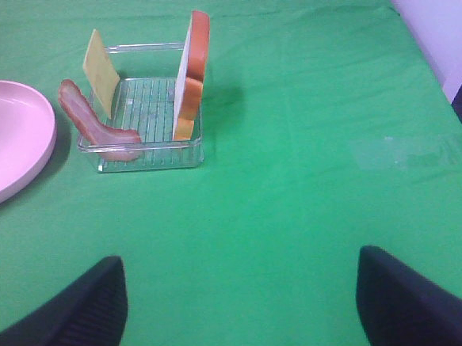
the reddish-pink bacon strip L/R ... left
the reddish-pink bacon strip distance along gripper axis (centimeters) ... 32.3
